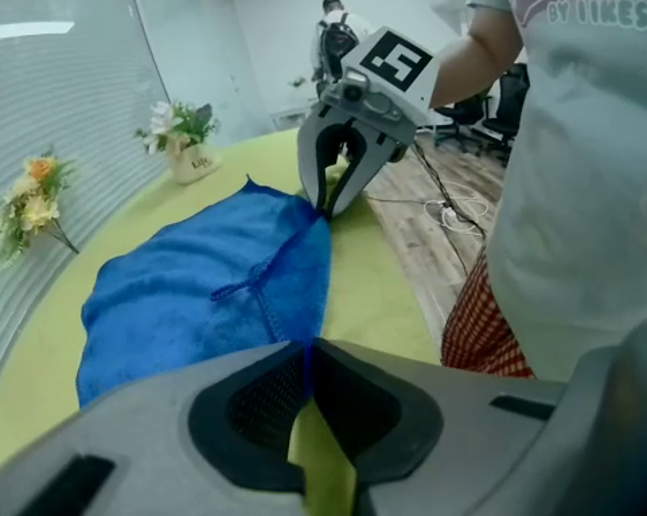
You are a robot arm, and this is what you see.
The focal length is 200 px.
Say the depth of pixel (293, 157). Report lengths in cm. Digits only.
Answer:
35.9
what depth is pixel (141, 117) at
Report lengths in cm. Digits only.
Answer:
44.2
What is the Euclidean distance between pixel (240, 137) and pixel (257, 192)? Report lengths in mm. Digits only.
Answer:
1509
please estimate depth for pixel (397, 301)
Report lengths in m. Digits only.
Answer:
0.131
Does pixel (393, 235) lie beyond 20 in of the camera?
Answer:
Yes
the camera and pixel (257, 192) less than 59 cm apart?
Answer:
Yes
